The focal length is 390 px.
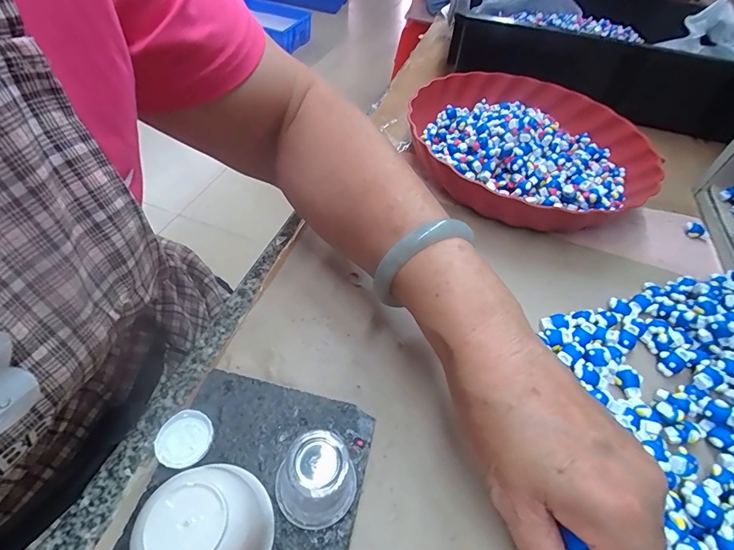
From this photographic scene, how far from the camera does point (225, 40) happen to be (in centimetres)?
21.2

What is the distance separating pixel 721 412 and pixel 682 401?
22 mm

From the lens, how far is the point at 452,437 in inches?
8.98

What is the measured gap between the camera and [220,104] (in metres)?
0.28

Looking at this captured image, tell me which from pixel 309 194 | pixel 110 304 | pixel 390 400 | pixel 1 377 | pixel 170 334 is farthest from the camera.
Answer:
pixel 170 334

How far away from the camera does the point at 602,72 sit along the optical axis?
21.60 inches

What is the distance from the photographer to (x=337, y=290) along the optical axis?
28.9 cm

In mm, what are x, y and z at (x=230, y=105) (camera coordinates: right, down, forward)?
(-97, -120, 279)

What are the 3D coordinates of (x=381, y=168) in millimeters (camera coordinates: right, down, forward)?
(9, -64, 235)

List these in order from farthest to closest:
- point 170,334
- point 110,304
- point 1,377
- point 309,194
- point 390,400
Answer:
point 170,334 > point 309,194 > point 390,400 > point 110,304 > point 1,377

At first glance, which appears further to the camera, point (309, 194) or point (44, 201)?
point (309, 194)

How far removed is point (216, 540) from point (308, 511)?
0.05 meters

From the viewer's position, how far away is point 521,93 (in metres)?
0.54

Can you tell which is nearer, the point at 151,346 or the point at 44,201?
the point at 44,201

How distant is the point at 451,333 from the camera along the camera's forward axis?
0.19m

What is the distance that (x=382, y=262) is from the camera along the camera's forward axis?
21.7 cm

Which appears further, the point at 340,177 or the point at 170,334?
the point at 170,334

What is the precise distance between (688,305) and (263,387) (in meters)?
0.33

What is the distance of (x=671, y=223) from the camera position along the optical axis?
1.331 feet

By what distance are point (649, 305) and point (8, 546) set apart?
0.44 meters

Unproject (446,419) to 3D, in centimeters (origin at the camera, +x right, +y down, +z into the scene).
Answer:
(4.8, 8.6, 23.5)

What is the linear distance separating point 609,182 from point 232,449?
1.314ft

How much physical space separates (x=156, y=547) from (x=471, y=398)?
0.438 feet
